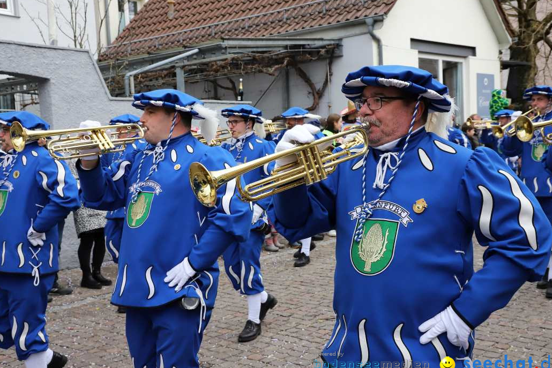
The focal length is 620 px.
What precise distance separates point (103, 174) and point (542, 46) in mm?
22856

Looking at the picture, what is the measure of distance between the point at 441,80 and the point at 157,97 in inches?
508

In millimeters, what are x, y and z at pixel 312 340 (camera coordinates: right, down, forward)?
(323, 1397, 5496)

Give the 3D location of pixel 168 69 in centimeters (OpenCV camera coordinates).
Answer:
(-244, -260, 1398)

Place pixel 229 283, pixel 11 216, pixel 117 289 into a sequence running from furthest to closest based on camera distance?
pixel 229 283, pixel 11 216, pixel 117 289

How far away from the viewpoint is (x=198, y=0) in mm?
17715

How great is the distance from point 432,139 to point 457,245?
1.60ft

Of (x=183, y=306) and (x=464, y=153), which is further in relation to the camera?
(x=183, y=306)

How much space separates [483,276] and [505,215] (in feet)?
0.82

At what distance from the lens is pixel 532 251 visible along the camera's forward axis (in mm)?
2321

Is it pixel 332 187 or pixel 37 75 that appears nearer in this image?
pixel 332 187

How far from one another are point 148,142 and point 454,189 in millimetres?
2044

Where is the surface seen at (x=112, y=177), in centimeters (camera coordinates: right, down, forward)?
(-106, -5, 398)

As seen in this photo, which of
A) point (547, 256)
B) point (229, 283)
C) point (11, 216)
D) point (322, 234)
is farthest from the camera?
point (322, 234)

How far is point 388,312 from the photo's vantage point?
2468mm

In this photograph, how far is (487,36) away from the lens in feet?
53.5

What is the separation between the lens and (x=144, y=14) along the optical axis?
61.5 ft

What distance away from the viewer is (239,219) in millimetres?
3501

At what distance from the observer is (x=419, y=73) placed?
256cm

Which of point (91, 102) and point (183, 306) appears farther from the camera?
point (91, 102)

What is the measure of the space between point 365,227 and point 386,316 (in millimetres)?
378

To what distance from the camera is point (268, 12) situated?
15.1m

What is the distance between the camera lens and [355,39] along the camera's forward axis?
1331 centimetres
